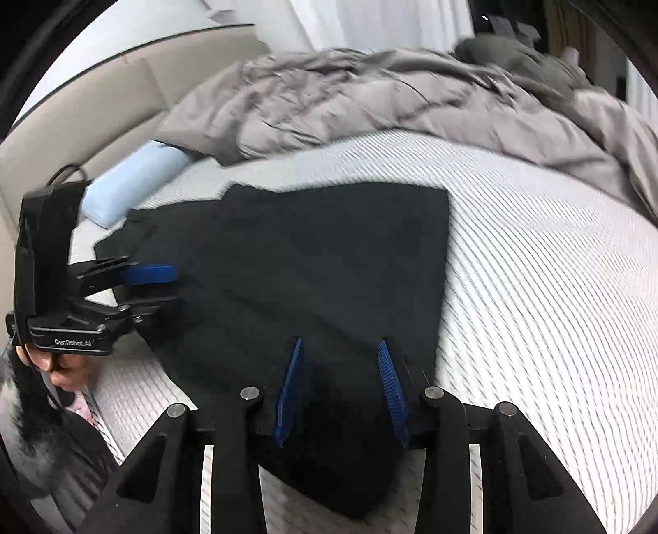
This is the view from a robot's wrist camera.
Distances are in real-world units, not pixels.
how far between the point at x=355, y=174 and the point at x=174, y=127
74.8 cm
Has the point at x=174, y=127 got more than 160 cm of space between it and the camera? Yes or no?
no
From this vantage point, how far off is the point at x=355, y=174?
39.3 cm
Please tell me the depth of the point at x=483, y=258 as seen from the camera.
22.4 cm
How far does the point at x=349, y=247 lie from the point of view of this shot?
24.6 cm
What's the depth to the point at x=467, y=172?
34.7 cm
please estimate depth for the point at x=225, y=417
6.5 cm
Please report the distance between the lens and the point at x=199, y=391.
17.1 cm
